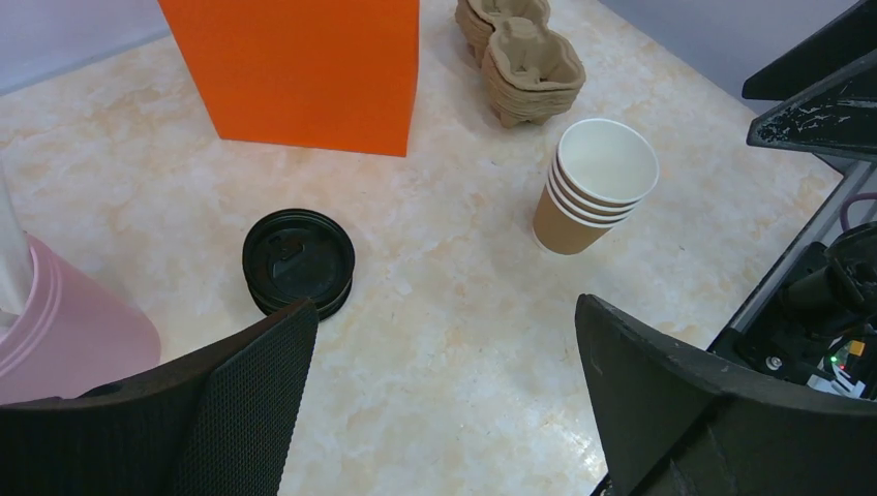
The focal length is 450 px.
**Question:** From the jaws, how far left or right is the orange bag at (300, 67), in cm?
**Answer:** From here, 13.4 cm to the left.

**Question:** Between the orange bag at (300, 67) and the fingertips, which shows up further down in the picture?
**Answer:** In the picture, the fingertips appear further down.

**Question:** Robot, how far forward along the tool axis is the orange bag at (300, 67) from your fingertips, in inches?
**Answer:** About 12.2 in along the axis.

